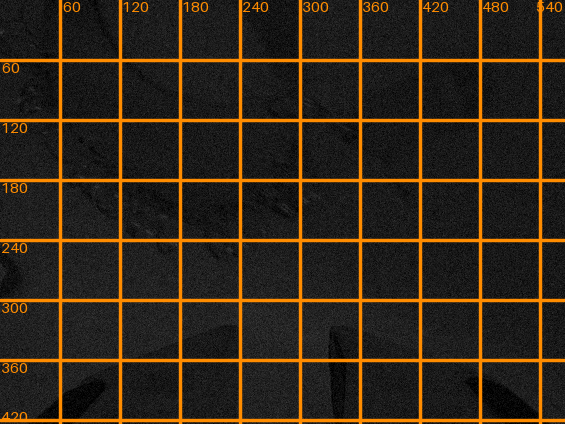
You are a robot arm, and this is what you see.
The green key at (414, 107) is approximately 2 centimetres in width.
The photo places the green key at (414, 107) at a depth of 12 centimetres.
